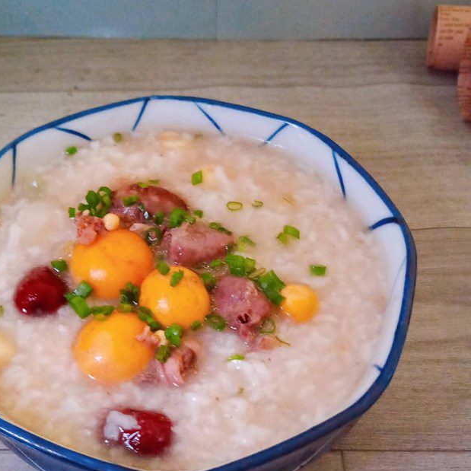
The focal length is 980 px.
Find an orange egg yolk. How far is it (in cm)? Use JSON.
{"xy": [112, 262], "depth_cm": 36.4}
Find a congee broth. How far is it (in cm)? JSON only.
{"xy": [170, 299], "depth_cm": 35.1}
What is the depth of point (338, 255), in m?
0.379
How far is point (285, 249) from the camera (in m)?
0.383
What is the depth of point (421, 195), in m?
0.453
